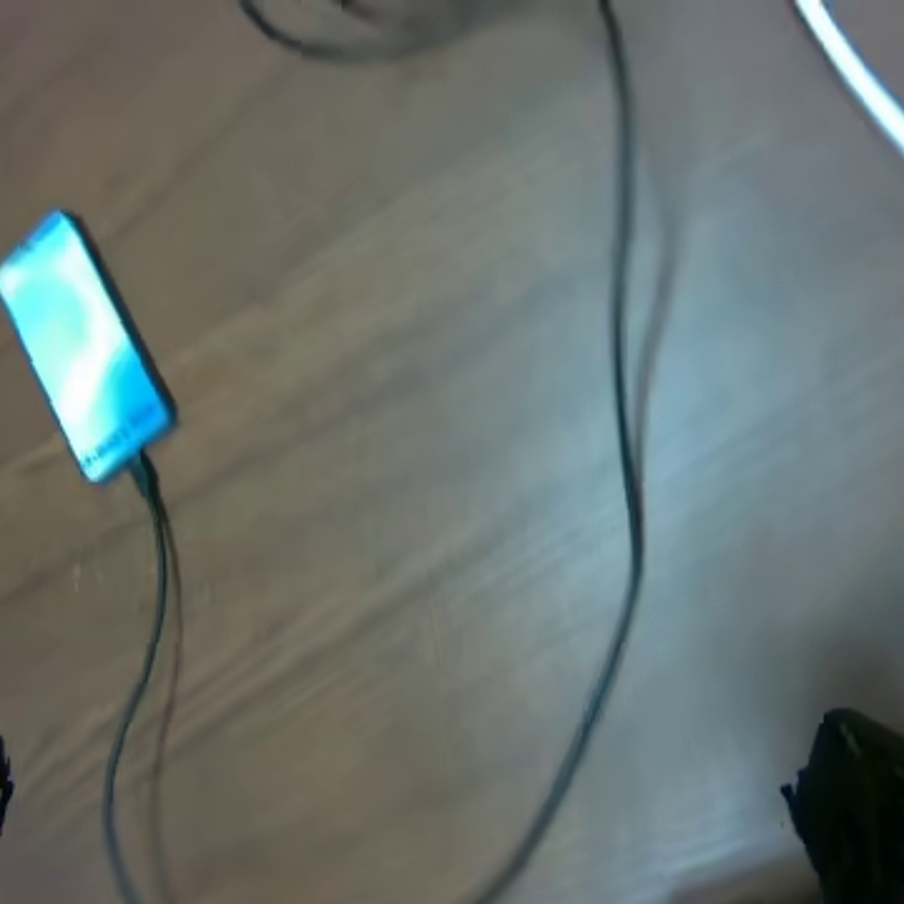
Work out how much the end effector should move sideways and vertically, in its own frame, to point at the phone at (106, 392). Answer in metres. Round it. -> 0.19 metres to the left, 0.10 metres down
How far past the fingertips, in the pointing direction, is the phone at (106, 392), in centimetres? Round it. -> 38 centimetres
